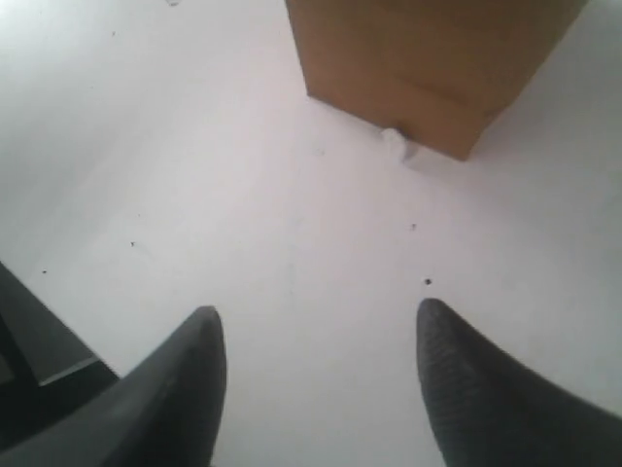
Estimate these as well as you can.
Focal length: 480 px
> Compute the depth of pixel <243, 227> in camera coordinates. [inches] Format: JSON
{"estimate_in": 14.8}
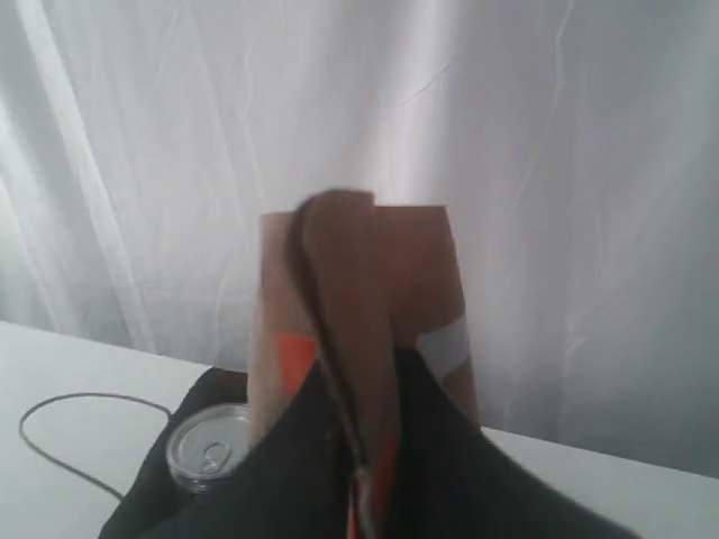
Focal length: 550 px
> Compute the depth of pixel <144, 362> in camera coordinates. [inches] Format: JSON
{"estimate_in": 38.4}
